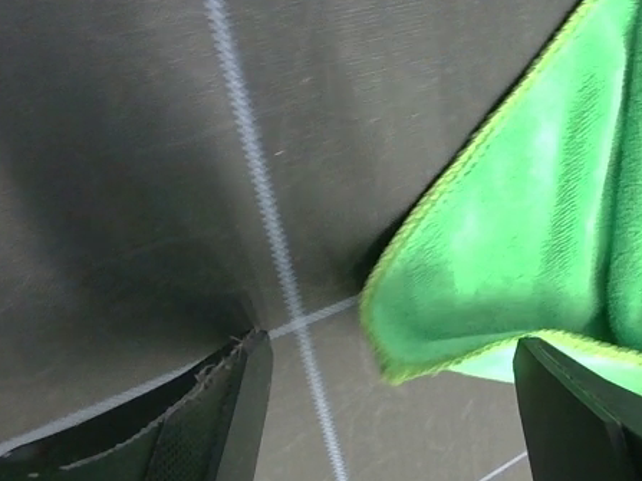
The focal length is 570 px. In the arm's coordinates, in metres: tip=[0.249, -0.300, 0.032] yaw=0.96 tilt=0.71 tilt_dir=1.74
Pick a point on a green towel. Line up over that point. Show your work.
Green towel: pixel (568, 233)
Going straight down, the gripper lands at: (368, 329)
Gap right in the image ≈ 0.076 m
Gap up in the image ≈ 0.017 m
Image right, in the arm's axes = (cos(yaw), sin(yaw)) = (cos(0.96), sin(0.96)) = (0.574, 0.819)
Image up, in the arm's axes = (-sin(yaw), cos(yaw)) = (-0.819, 0.574)
Move = gap right × image right + gap up × image up = 0.076 × (0.574, 0.819) + 0.017 × (-0.819, 0.574) = (0.030, 0.072) m
Goal = tip + move = (0.249, -0.300) + (0.030, 0.072) = (0.279, -0.228) m
Length of the move = √(0.030² + 0.072²) = 0.078 m
Lined up before the move (within 0.02 m)? 0.078 ≥ 0.02, so no
